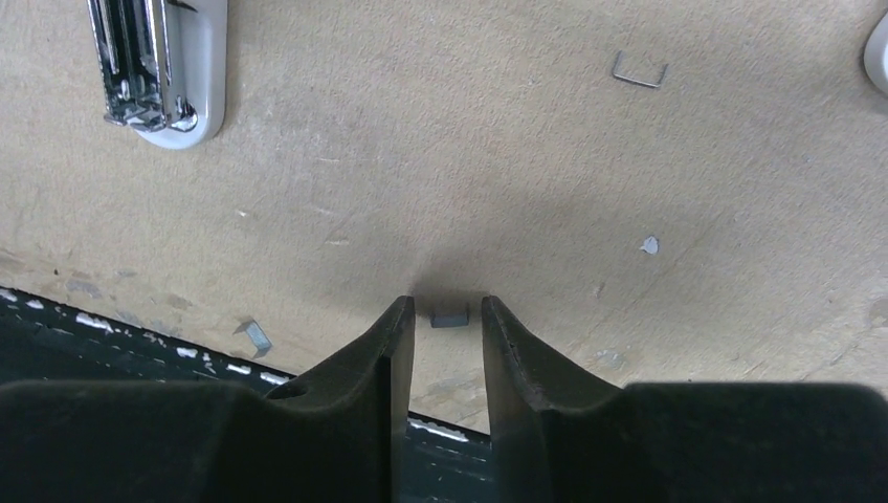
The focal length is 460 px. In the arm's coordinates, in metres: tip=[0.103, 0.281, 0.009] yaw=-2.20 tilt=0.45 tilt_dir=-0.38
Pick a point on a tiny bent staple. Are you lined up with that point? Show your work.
Tiny bent staple: pixel (615, 72)
Going straight down, the gripper lands at: (448, 299)
Gap right in the image: about 0.043 m
Gap up in the image: about 0.071 m
Image right, in the arm's axes = (cos(yaw), sin(yaw)) = (cos(-2.20), sin(-2.20)) = (-0.589, -0.808)
Image up, in the arm's axes = (-sin(yaw), cos(yaw)) = (0.808, -0.589)
Move = gap right * image right + gap up * image up = 0.043 * (-0.589, -0.808) + 0.071 * (0.808, -0.589) = (0.032, -0.077) m
Target = tip + move = (0.103, 0.281) + (0.032, -0.077) = (0.135, 0.204) m
Length of the move = sqrt(0.032^2 + (-0.077)^2) = 0.083 m
Lined up (within 0.02 m)? 0.083 >= 0.02, so no
